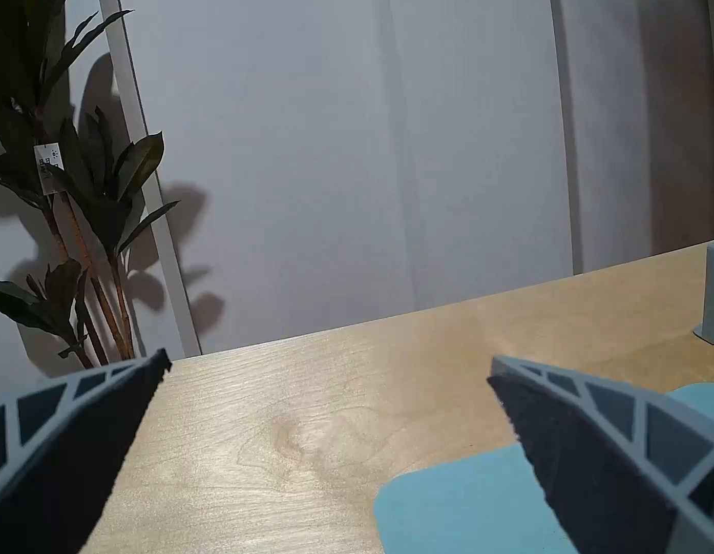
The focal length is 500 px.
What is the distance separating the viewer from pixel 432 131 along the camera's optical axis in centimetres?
147.1

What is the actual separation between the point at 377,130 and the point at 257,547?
1.457 meters

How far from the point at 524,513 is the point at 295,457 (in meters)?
0.168

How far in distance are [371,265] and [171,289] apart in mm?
672

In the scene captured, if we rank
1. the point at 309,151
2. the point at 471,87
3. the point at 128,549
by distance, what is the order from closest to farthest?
the point at 128,549 → the point at 471,87 → the point at 309,151

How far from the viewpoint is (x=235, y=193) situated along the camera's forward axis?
1.611 metres

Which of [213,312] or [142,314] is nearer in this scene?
[142,314]

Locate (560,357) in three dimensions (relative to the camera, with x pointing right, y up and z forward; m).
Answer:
(0.183, -0.074, 0.450)

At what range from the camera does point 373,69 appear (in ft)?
5.065

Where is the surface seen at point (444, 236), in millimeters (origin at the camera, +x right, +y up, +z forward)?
(279, 123, 1581)

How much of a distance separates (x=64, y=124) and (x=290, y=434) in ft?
3.982

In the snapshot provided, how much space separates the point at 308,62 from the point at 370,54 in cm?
20.2

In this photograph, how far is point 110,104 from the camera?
50.46 inches

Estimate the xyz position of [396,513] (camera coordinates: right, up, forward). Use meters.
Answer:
(0.025, -0.149, 0.316)

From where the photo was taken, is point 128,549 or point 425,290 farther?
point 425,290

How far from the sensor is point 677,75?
1.726 meters

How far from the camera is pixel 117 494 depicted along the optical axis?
0.364 meters

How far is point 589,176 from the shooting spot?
5.873ft

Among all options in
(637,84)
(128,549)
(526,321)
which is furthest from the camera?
(637,84)

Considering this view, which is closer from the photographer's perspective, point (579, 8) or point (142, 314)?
point (142, 314)

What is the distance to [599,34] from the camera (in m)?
1.640

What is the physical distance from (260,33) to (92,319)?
1.017m

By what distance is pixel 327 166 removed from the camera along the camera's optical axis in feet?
5.324
